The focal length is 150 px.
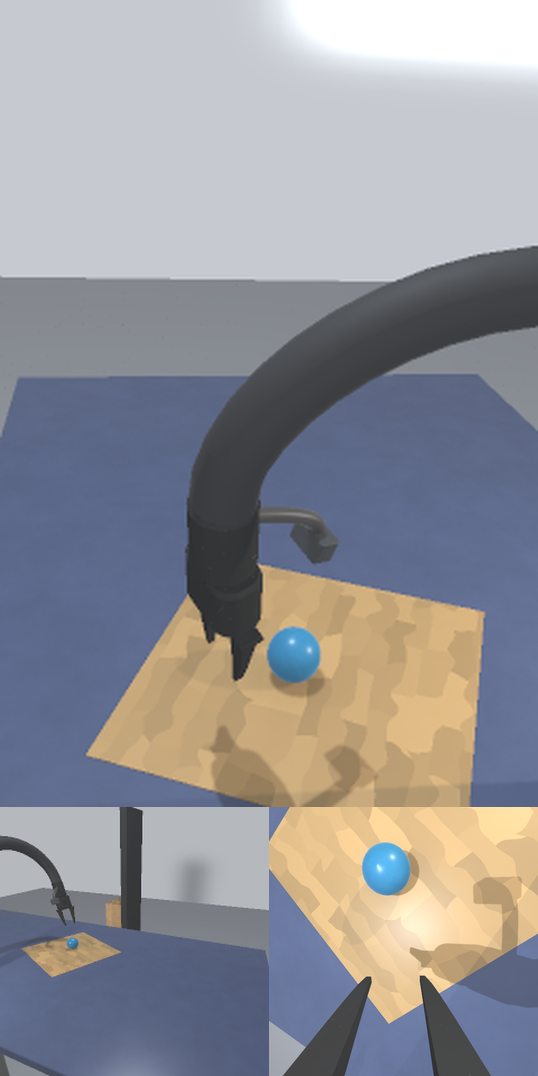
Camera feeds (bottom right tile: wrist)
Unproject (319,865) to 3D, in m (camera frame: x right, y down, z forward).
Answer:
(-0.129, -0.117, 0.237)

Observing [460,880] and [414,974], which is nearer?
[460,880]

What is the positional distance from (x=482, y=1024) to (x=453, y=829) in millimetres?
255

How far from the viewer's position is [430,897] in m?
0.203

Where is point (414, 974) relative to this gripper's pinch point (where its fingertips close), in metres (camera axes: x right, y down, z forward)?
(0.022, 0.015, 0.091)

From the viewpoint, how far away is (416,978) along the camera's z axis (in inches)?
8.98

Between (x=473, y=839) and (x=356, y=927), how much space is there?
0.191 meters

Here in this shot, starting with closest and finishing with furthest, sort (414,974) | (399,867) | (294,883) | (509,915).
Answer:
(399,867) → (509,915) → (414,974) → (294,883)

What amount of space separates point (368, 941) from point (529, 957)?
21.3 centimetres

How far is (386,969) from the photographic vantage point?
0.781 ft

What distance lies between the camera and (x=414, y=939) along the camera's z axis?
21.9 cm

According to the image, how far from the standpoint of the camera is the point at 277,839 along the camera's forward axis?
0.816 ft

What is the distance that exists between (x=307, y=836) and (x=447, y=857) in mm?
212

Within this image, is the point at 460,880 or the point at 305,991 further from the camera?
the point at 305,991

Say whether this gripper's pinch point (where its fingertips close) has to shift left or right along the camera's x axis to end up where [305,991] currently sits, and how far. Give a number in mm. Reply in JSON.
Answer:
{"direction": "left", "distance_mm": 176}

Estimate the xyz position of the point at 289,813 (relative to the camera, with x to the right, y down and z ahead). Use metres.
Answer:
(-0.173, -0.194, 0.235)

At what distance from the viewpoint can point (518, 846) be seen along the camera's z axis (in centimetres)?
17.0

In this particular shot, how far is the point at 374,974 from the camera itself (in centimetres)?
24.5

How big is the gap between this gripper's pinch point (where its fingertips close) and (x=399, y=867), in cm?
11.2

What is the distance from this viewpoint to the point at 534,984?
7.50 inches

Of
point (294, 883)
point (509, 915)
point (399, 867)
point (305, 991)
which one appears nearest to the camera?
point (399, 867)

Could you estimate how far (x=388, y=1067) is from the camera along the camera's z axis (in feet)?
0.889

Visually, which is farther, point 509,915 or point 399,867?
point 509,915

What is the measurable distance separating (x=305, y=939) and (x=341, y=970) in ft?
0.278

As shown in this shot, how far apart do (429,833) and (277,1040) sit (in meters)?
2.185

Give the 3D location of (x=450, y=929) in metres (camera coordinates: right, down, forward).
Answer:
(0.061, -0.016, 0.204)
